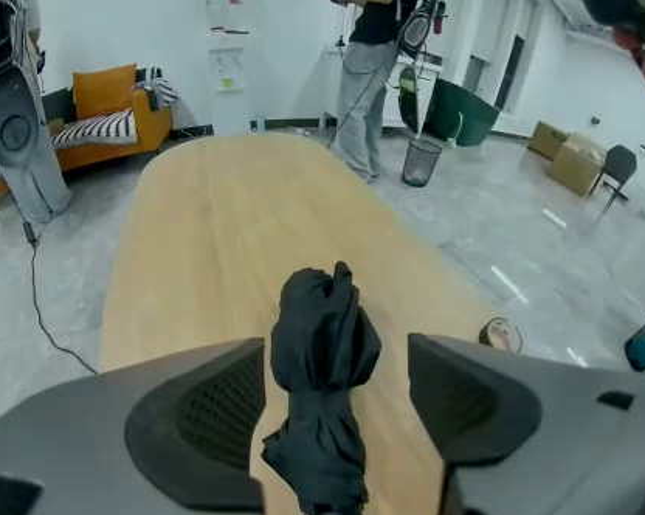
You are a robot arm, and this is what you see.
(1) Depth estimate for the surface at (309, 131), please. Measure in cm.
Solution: Maybe 187.1 cm.
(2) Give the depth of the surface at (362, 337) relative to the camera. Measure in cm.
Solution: 19.9 cm.
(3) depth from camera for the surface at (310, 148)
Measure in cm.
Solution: Around 61.0 cm.
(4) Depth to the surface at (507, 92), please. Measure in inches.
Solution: 105.6 in.
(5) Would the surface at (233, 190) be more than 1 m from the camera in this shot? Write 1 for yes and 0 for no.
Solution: 0
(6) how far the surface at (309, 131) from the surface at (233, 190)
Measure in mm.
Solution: Best guess: 1737 mm.
